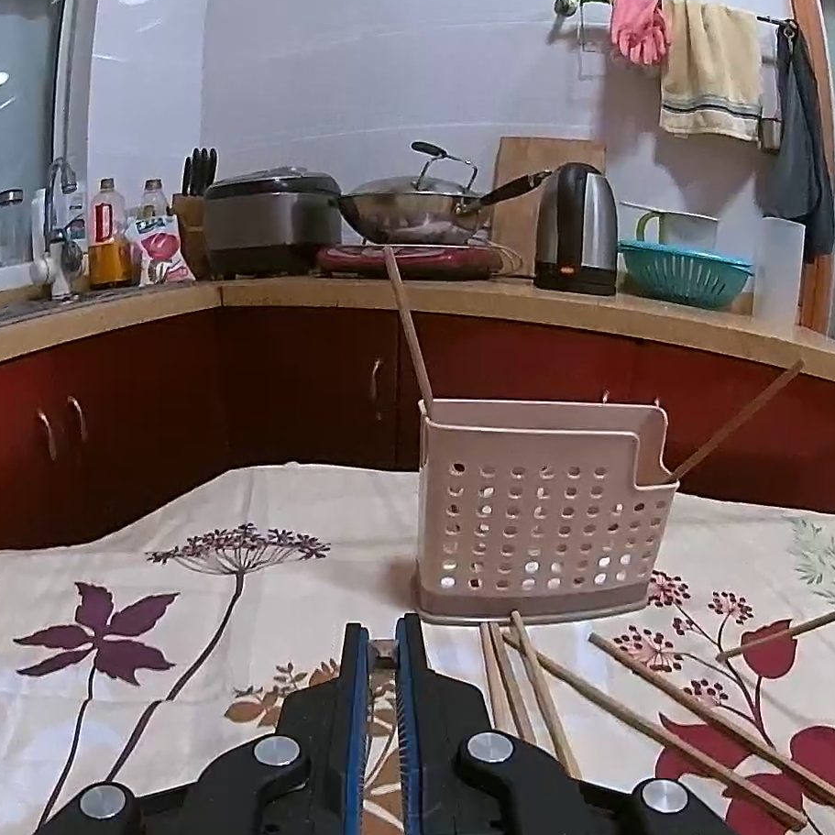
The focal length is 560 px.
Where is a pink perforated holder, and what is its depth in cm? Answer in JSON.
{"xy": [545, 501], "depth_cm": 34.9}
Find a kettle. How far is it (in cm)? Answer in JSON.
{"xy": [576, 258], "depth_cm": 81.5}
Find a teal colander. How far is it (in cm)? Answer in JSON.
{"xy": [667, 274], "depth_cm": 87.8}
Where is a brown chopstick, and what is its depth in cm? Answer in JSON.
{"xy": [687, 700], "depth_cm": 30.4}
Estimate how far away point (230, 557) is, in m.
0.46
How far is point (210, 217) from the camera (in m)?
1.03
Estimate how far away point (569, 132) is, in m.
1.05
